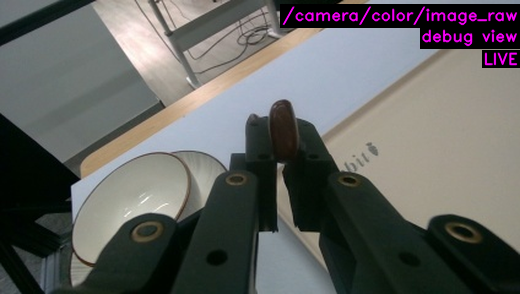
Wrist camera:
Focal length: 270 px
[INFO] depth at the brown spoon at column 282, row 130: 9.4 cm
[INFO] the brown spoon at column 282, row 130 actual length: 2.2 cm
